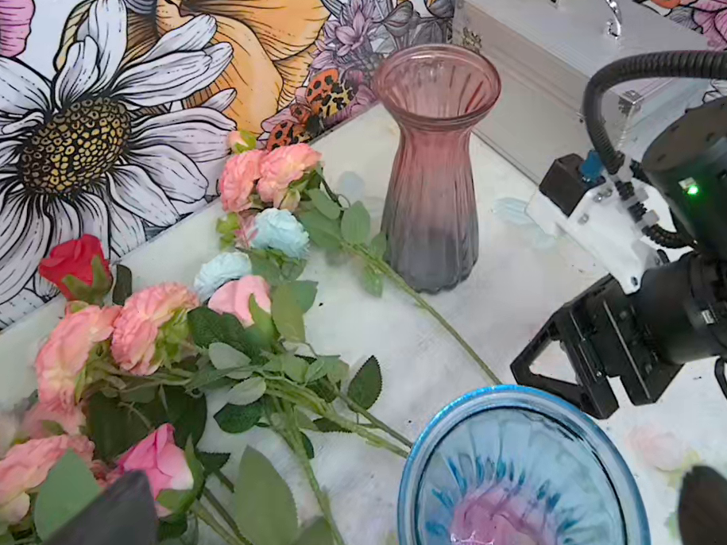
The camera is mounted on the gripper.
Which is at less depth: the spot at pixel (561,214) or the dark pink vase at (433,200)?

The spot at pixel (561,214)

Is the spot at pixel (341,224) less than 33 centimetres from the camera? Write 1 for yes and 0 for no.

0

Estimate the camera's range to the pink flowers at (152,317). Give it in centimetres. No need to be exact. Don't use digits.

Forty-five centimetres

